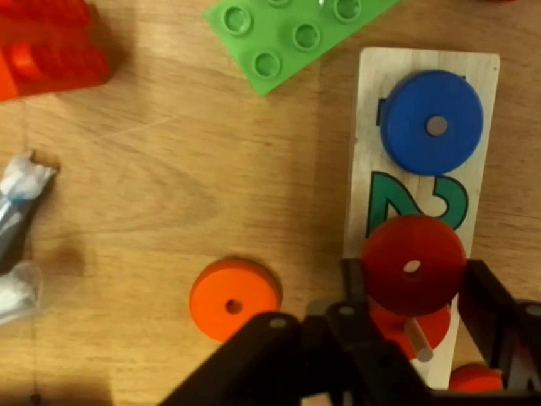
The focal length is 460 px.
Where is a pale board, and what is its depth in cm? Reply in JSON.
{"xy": [370, 145], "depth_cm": 17.6}
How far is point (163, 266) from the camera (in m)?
0.20
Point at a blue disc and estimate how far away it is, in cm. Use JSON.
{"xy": [423, 147], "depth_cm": 16.8}
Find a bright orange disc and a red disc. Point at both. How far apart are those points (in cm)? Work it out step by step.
Bright orange disc: at (227, 289), depth: about 19.4 cm
Red disc: at (474, 378), depth: about 22.8 cm
Offset across the image: about 12.4 cm
Depth offset = 22.8 - 19.4 = 3.4 cm
Distance = sqrt(offset across the image^2 + depth offset^2) = sqrt(12.4^2 + 3.4^2) = 12.9 cm
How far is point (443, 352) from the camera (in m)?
0.21
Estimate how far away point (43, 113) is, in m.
0.17
